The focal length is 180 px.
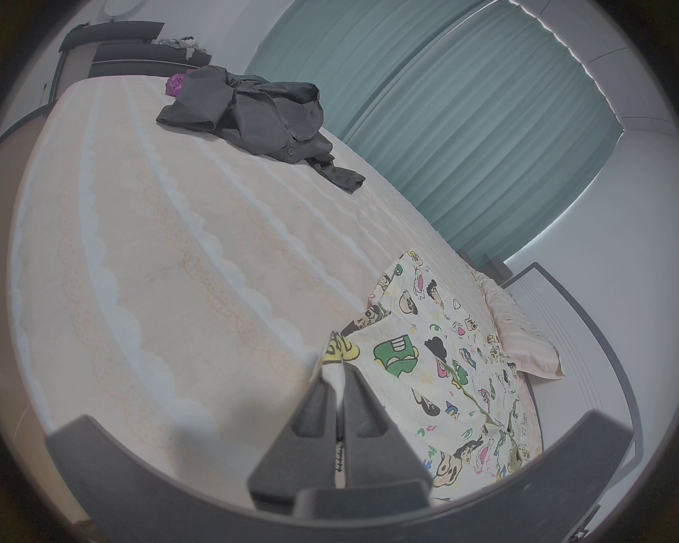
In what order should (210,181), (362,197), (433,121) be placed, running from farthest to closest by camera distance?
1. (433,121)
2. (362,197)
3. (210,181)

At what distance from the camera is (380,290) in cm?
21.8

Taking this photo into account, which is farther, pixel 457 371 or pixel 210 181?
pixel 457 371

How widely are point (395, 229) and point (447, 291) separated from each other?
19.3 centimetres

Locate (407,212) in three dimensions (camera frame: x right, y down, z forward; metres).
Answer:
(0.304, -0.258, 0.757)

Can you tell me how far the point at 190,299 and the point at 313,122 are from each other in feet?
1.344

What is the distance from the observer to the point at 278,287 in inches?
5.50

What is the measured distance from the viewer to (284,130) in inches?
10.39

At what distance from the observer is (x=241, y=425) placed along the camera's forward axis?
69 millimetres

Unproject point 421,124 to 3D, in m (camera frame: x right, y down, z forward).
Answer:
(0.633, -1.126, 1.091)

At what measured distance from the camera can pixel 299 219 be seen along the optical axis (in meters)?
0.213

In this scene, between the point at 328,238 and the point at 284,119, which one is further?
the point at 284,119

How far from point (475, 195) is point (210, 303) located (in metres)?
1.728

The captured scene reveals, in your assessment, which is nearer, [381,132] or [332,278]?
[332,278]

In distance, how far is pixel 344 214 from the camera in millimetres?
301

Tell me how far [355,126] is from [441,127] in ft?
2.223

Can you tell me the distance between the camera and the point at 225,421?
2.57 inches

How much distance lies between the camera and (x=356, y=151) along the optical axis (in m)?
1.354

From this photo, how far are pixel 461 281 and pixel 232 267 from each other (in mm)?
748

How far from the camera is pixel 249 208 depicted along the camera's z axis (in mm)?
171

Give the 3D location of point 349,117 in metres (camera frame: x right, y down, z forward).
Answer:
(0.093, -1.266, 1.232)

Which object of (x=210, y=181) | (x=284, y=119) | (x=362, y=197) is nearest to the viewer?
(x=210, y=181)

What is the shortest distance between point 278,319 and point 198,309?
0.175 ft
